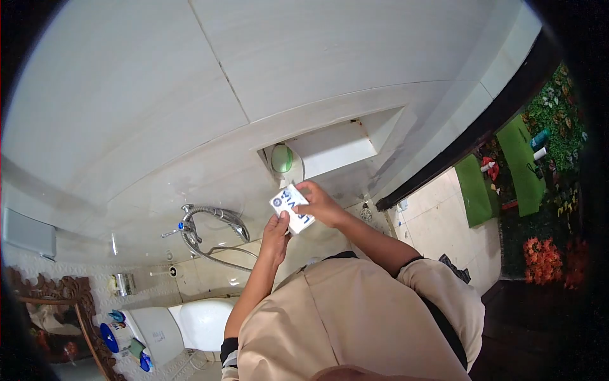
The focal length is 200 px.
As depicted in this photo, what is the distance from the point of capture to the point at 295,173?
55.7cm

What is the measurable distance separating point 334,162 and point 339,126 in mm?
116

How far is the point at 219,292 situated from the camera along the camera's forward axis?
1.41 meters

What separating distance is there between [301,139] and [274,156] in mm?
101

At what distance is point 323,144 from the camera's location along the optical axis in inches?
22.09

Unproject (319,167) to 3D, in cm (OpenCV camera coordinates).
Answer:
(6.7, -7.7, 54.3)

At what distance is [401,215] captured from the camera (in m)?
1.30

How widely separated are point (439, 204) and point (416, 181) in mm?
793

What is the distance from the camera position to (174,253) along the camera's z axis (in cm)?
142.5

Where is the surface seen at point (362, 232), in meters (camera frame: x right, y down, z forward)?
(0.137, 0.076, 0.379)

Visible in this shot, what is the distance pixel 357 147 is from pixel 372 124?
0.09 m

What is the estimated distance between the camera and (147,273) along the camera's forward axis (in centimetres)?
111.3

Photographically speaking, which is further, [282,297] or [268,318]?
[282,297]

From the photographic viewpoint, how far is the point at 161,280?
1279mm

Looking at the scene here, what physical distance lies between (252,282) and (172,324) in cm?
112.4

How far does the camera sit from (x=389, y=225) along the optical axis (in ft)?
4.43

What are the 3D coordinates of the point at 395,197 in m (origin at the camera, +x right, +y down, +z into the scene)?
(0.612, 0.012, 1.093)

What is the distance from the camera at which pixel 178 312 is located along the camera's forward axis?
0.93 meters

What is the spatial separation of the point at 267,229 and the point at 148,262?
4.446 ft
